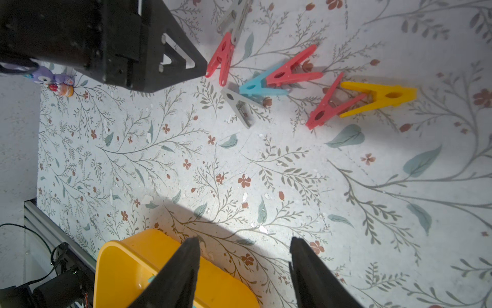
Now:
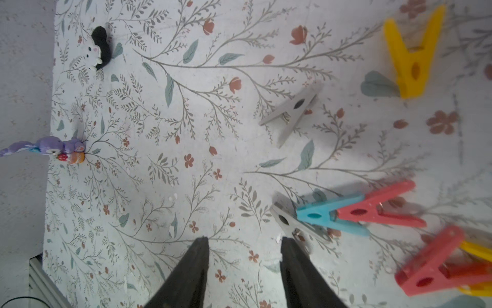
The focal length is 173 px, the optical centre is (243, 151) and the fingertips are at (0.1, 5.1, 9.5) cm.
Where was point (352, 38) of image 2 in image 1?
out of view
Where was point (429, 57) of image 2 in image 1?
out of view
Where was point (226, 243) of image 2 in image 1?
[191, 135]
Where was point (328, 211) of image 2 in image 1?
[260, 80]
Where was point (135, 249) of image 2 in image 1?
[118, 162]
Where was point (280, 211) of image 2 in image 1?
[227, 90]
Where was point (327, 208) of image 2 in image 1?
[259, 78]
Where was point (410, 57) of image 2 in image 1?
out of view
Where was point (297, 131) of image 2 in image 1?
[242, 28]
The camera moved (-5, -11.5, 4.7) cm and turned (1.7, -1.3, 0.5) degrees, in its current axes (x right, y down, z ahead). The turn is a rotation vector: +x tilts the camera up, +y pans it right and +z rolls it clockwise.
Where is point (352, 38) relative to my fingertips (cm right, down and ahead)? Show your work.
In image 1: out of view, so can't triangulate
Depth ≈ 14.4 cm
Right of the camera ≈ 9.1 cm
Down from the camera ≈ -8.8 cm
Offset = (right, down, depth) - fingertips = (9.1, -8.8, 14.4) - (0.1, 5.1, 9.5) = (9.0, -13.9, 4.9) cm
Would the fingertips close on that exact spot? no
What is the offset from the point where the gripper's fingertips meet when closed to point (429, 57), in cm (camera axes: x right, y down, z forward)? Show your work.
In image 1: out of view, so can't triangulate
Depth ≈ 11.6 cm
Right of the camera ≈ 12.6 cm
Down from the camera ≈ -5.9 cm
Offset = (right, down, depth) - fingertips = (12.6, -5.9, 11.6) - (0.1, 5.1, 9.5) = (12.5, -11.0, 2.1) cm
Would the fingertips close on that exact spot? no
